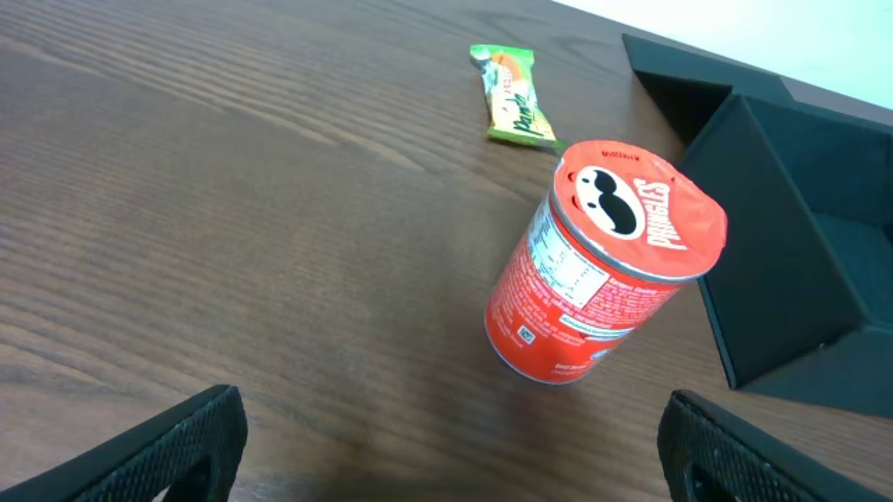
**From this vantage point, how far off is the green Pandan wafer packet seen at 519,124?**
Roughly 32.8 cm.

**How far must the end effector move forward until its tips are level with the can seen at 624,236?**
Roughly 7.9 cm.

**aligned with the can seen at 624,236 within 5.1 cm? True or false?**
False.

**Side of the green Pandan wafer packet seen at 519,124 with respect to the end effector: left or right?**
Right.

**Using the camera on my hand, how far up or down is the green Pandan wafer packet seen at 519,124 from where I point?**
1.0 cm up.

